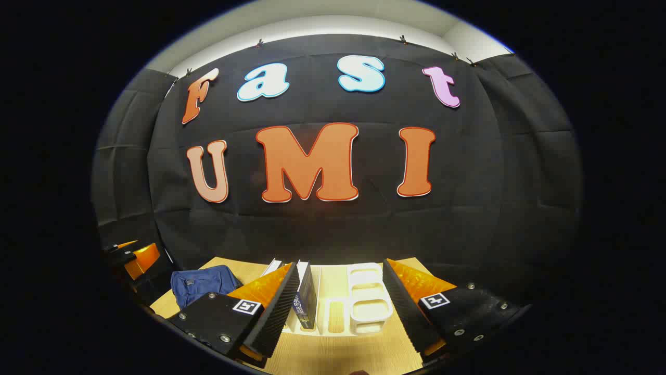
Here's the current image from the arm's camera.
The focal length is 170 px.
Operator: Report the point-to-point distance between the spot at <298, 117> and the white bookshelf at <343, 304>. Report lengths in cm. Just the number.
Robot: 84.2
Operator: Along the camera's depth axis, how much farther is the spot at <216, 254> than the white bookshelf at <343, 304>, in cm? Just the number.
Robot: 25.7
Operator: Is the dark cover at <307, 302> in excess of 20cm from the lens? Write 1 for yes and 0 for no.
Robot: 1
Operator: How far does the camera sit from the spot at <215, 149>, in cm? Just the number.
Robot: 65.9
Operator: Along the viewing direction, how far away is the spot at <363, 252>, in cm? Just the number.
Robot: 73.7
